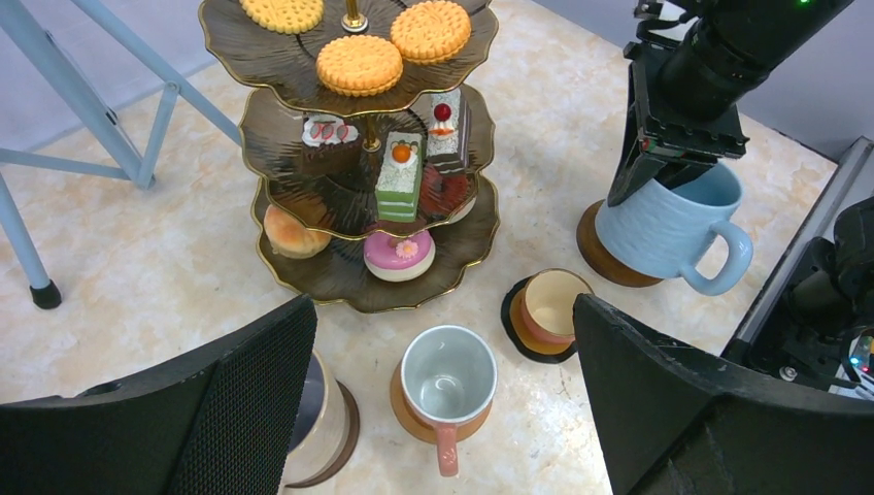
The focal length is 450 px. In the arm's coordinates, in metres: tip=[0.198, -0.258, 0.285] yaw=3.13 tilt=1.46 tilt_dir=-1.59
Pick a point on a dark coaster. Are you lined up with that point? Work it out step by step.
Dark coaster: at (544, 353)
Where the gripper would land, going straight down: (433, 428)
Error right in the picture ≈ 0.104 m
Error up in the picture ≈ 0.084 m
Picture right, in the arm's axes = (cos(yaw), sin(yaw)) = (cos(3.13), sin(3.13)) = (-1.000, 0.012)
Picture up, in the arm's axes = (-sin(yaw), cos(yaw)) = (-0.012, -1.000)
Move = error right × picture right + error up × picture up = 0.104 × (-1.000, 0.012) + 0.084 × (-0.012, -1.000) = (-0.105, -0.083) m
Goal = tip + move = (0.198, -0.258) + (-0.105, -0.083) = (0.093, -0.341) m
Length of the move = √((-0.105)² + (-0.083)²) = 0.134 m
Lined up (within 0.02 m)? 0.134 ≥ 0.02, so no
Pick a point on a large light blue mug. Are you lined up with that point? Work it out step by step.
Large light blue mug: at (660, 229)
Where the gripper would land, going straight down: (433, 428)
Error right in the picture ≈ 0.185 m
Error up in the picture ≈ 0.150 m
Picture right, in the arm's axes = (cos(yaw), sin(yaw)) = (cos(3.13), sin(3.13)) = (-1.000, 0.012)
Picture up, in the arm's axes = (-sin(yaw), cos(yaw)) = (-0.012, -1.000)
Move = error right × picture right + error up × picture up = 0.185 × (-1.000, 0.012) + 0.150 × (-0.012, -1.000) = (-0.187, -0.148) m
Goal = tip + move = (0.198, -0.258) + (-0.187, -0.148) = (0.011, -0.406) m
Length of the move = √((-0.187)² + (-0.148)²) = 0.238 m
Lined up (within 0.02 m)? 0.238 ≥ 0.02, so no
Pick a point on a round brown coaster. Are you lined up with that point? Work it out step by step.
Round brown coaster: at (599, 258)
Where the gripper would land, going straight down: (433, 428)
Error right in the picture ≈ 0.171 m
Error up in the picture ≈ 0.182 m
Picture right, in the arm's axes = (cos(yaw), sin(yaw)) = (cos(3.13), sin(3.13)) = (-1.000, 0.012)
Picture up, in the arm's axes = (-sin(yaw), cos(yaw)) = (-0.012, -1.000)
Move = error right × picture right + error up × picture up = 0.171 × (-1.000, 0.012) + 0.182 × (-0.012, -1.000) = (-0.173, -0.180) m
Goal = tip + move = (0.198, -0.258) + (-0.173, -0.180) = (0.025, -0.438) m
Length of the move = √((-0.173)² + (-0.180)²) = 0.250 m
Lined up (within 0.02 m)? 0.250 ≥ 0.02, so no
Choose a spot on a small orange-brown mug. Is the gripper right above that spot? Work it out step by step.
Small orange-brown mug: at (553, 288)
Where the gripper would land, going straight down: (433, 428)
Error right in the picture ≈ 0.106 m
Error up in the picture ≈ 0.123 m
Picture right, in the arm's axes = (cos(yaw), sin(yaw)) = (cos(3.13), sin(3.13)) = (-1.000, 0.012)
Picture up, in the arm's axes = (-sin(yaw), cos(yaw)) = (-0.012, -1.000)
Move = error right × picture right + error up × picture up = 0.106 × (-1.000, 0.012) + 0.123 × (-0.012, -1.000) = (-0.107, -0.122) m
Goal = tip + move = (0.198, -0.258) + (-0.107, -0.122) = (0.091, -0.380) m
Length of the move = √((-0.107)² + (-0.122)²) = 0.162 m
Lined up (within 0.02 m)? 0.162 ≥ 0.02, so no
